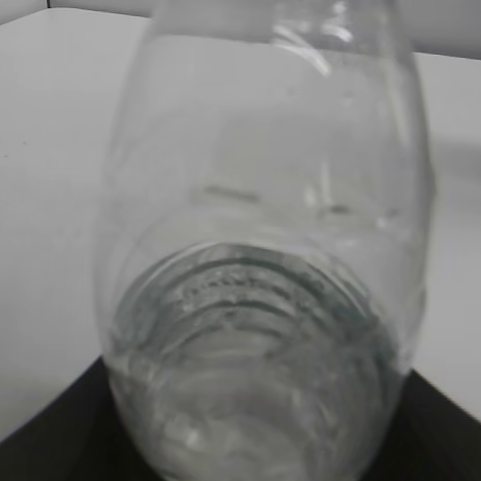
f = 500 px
Query: If I wanted my jaws lined up with the bottle at (x=263, y=227), how far would I slide sideways?
Result: 0.4 inches to the right
Query: how far ahead of the gripper tips is the bottle at (x=263, y=227) along its axis
A. 3.8 inches
B. 13.7 inches
C. 9.0 inches
D. 5.9 inches
Result: D
